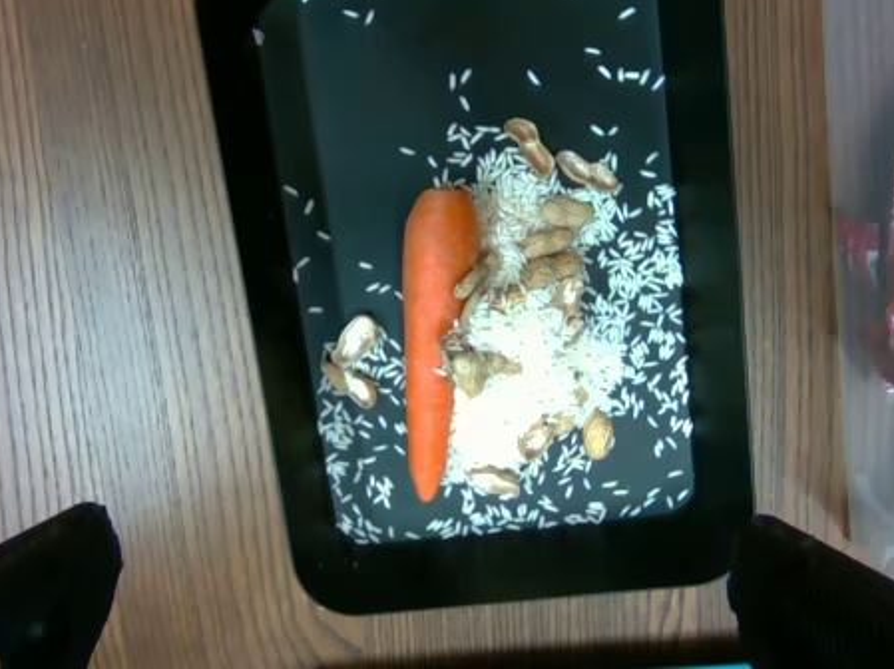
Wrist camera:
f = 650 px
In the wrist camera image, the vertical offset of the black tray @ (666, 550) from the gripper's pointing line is 155 mm down.
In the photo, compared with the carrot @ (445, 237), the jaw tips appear lower.
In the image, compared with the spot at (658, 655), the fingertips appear higher.
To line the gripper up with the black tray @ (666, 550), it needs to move 110 mm right.
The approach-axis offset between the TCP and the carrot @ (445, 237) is 171 mm.
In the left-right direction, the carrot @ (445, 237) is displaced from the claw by 8 mm right.
